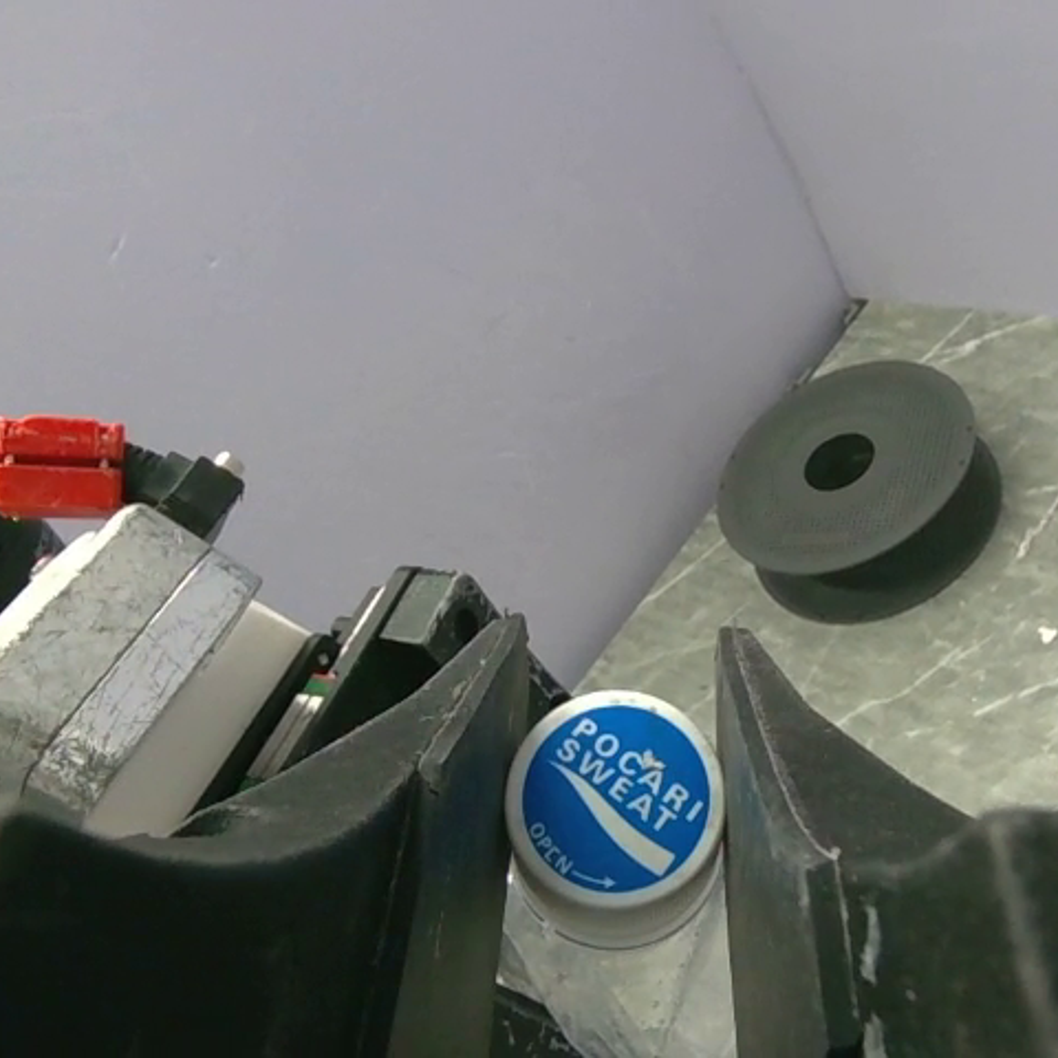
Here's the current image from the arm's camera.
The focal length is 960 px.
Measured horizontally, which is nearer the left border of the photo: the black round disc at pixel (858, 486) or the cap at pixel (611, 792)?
the cap
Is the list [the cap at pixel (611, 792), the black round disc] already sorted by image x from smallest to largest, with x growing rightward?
yes
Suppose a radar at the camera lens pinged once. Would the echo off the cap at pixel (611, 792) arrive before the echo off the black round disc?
yes
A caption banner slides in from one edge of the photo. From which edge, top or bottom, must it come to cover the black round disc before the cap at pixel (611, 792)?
top
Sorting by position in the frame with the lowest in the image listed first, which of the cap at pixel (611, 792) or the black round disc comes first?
the cap
